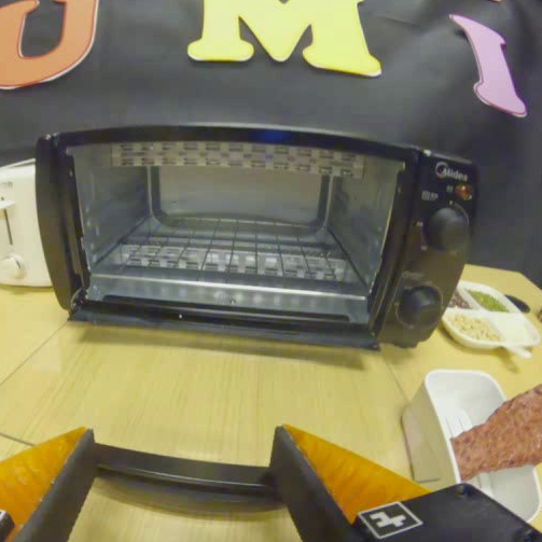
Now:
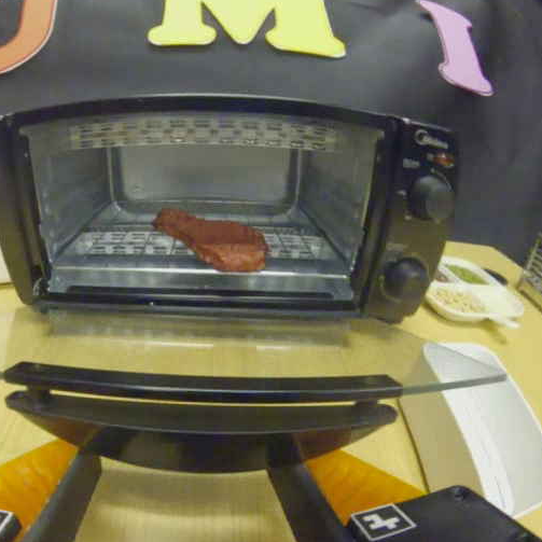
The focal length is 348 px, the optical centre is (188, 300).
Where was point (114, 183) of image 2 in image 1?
[153, 198]
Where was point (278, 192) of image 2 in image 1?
[309, 213]
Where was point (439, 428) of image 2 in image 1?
[430, 450]
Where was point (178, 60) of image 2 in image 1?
[217, 75]
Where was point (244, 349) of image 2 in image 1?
[262, 364]
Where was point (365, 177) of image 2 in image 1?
[387, 206]
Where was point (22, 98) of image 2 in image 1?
[65, 107]
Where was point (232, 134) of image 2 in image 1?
[264, 158]
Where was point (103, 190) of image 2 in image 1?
[142, 204]
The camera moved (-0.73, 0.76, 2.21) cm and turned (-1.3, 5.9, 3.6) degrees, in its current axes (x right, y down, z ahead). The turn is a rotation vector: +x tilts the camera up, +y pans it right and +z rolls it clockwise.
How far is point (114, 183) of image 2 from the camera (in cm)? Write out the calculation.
In image 1: (153, 198)
Lens distortion: too large to triangulate
Depth ≈ 42.8 cm
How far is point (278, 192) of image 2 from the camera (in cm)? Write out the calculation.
In image 1: (309, 213)
Lens distortion: too large to triangulate
Depth ≈ 43.1 cm
